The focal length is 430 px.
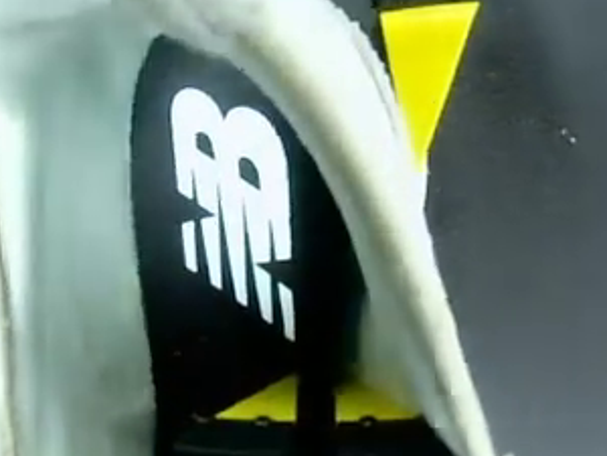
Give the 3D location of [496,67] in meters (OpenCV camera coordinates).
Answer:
(0.059, -0.049, 0.116)

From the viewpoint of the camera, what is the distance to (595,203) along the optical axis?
112 millimetres

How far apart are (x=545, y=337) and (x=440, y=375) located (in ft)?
0.222

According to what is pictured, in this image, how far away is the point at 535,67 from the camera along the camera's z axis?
0.369 ft

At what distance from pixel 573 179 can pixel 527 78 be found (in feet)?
0.114

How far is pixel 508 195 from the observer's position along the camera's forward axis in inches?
4.69

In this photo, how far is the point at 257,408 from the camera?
9.4 centimetres

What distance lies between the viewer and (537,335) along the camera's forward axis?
12.0 centimetres

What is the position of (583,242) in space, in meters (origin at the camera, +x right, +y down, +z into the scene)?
(0.088, 0.005, 0.114)

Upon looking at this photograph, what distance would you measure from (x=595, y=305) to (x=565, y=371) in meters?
0.025

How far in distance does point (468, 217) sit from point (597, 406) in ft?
0.284

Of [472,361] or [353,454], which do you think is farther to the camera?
[472,361]

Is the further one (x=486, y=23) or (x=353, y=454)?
(x=486, y=23)

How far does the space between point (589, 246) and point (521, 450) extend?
0.251 ft

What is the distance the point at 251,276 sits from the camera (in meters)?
0.103

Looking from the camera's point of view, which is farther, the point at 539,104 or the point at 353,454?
the point at 539,104

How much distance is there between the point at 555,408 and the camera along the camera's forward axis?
120mm

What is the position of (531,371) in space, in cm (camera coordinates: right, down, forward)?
(7.5, 4.8, 12.2)

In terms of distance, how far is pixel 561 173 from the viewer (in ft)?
0.374

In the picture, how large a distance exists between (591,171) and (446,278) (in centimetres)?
5.9

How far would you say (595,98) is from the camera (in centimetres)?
10.8
